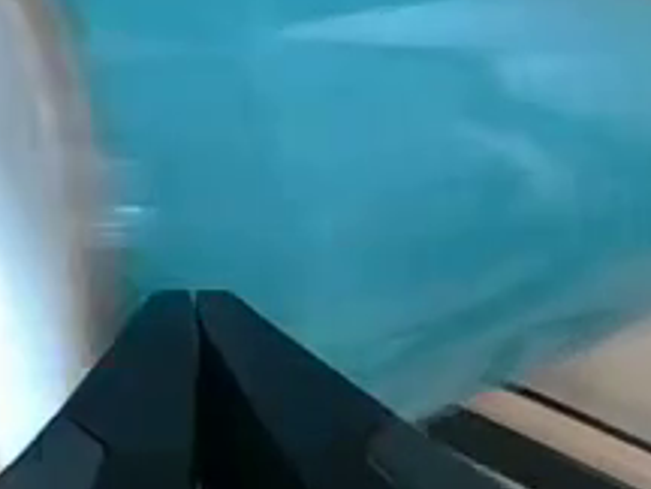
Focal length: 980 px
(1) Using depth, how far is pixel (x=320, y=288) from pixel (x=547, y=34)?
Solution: 7.4 cm.
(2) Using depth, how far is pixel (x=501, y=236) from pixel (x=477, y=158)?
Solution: 1.3 cm.
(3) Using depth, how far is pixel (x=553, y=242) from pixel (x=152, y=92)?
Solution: 7.9 cm.
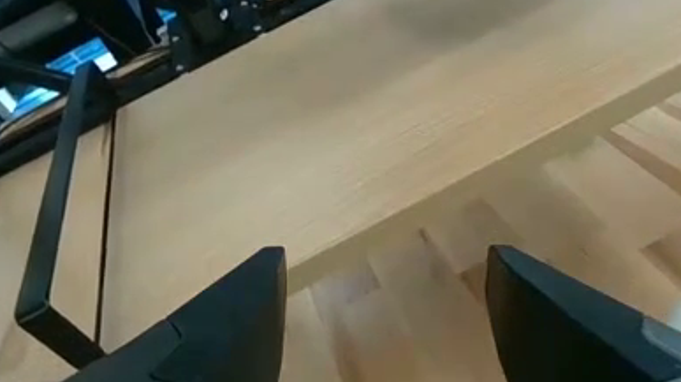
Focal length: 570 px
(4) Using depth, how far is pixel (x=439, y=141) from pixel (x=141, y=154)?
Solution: 15.9 cm.
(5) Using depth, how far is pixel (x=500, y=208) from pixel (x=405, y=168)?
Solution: 18.9 cm.
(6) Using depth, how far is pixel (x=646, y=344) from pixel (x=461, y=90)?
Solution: 17.1 cm.
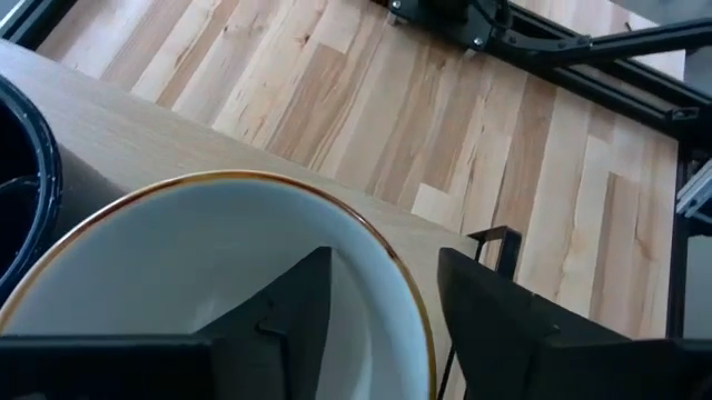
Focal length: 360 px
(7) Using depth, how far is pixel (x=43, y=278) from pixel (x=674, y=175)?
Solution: 61.3 cm.
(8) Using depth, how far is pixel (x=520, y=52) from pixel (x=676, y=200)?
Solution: 27.3 cm.
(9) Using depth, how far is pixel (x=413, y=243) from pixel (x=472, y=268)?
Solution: 12.7 cm.
